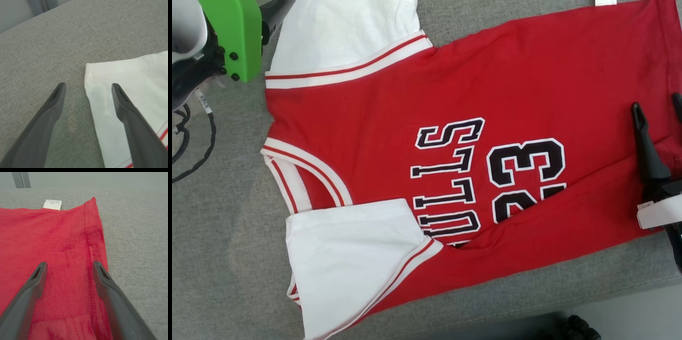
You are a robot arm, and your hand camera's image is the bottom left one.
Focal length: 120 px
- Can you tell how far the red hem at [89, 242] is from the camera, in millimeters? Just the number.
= 132
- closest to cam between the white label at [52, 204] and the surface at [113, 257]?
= surface at [113, 257]
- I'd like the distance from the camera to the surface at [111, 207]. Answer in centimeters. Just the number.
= 21.1
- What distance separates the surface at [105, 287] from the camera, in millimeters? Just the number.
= 80
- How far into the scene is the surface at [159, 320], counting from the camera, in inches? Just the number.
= 3.8
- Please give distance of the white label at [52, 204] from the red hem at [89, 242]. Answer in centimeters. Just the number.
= 10.0
